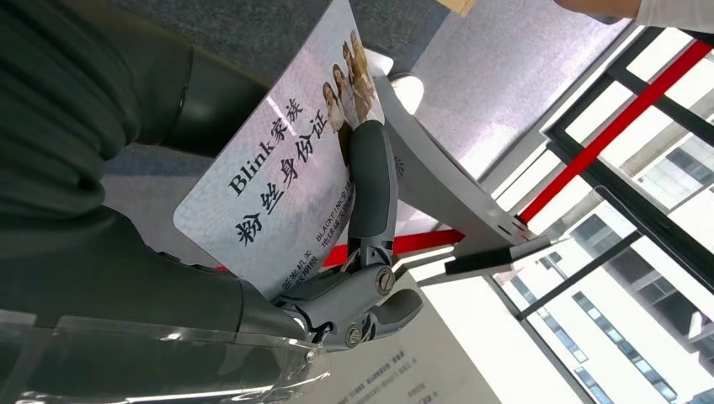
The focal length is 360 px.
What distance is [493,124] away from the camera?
8.847 ft

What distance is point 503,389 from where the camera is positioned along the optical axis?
2.576 meters

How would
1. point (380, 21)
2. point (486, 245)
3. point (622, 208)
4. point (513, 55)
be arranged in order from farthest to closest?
1. point (622, 208)
2. point (513, 55)
3. point (380, 21)
4. point (486, 245)

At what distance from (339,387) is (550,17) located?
11.267 ft

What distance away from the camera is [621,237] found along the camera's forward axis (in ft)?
9.653

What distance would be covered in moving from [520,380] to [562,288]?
0.975m

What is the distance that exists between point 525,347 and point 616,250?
1107 millimetres

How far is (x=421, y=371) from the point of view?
114.67 inches

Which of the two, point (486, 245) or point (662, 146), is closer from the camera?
point (486, 245)

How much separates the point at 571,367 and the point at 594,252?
1.039m

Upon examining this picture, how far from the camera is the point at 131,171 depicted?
1360 mm

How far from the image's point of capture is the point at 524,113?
9.301ft

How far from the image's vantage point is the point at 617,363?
2945 millimetres

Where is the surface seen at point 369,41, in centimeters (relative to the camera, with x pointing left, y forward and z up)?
(-4.9, 147.4, 67.3)

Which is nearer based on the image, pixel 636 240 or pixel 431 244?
pixel 431 244

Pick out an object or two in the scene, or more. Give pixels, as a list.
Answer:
- ID card [278,185]

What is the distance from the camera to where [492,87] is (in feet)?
7.477

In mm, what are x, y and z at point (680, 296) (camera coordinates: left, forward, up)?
(-2419, 2685, -674)
